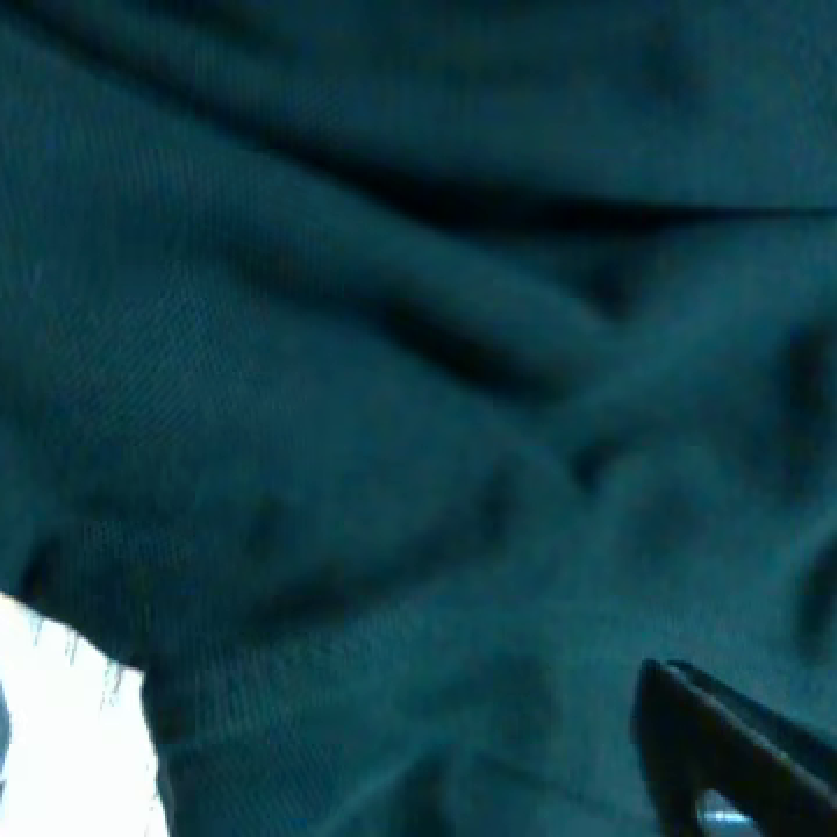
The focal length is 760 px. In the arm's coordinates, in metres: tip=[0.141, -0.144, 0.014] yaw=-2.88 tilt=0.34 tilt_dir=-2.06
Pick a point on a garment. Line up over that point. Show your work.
Garment: pixel (454, 352)
Spot straight below the gripper: (297, 605)
Offset right in the picture ≈ 0.027 m
Offset up in the picture ≈ 0.039 m
Picture right, in the arm's axes = (cos(yaw), sin(yaw)) = (cos(-2.88), sin(-2.88)) = (-0.966, -0.259)
Picture up, in the arm's axes = (-sin(yaw), cos(yaw)) = (0.259, -0.966)
Move = offset right × picture right + offset up × picture up = 0.027 × (-0.966, -0.259) + 0.039 × (0.259, -0.966) = (-0.016, -0.045) m
Goal = tip + move = (0.141, -0.144) + (-0.016, -0.045) = (0.125, -0.189) m
Length of the move = √((-0.016)² + (-0.045)²) = 0.048 m
Lined up already (within 0.02 m)? 0.048 ≥ 0.02, so no
